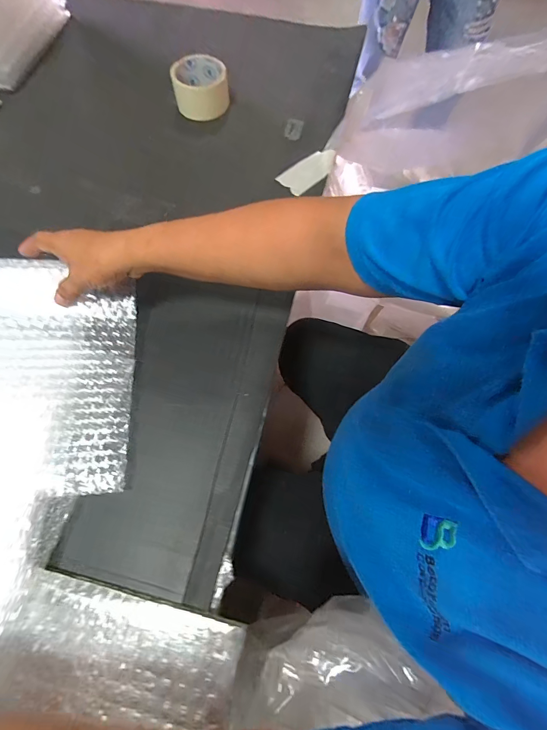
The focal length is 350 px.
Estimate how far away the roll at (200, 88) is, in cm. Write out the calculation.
Opposite edges: (200, 54), (200, 122)
True span ≈ 11.4 cm
Span in pixels = 122 - 54 = 68 px
Depth = focal length × true span / span in pixels = 350 × 11.4 / 68 = 58.7 cm
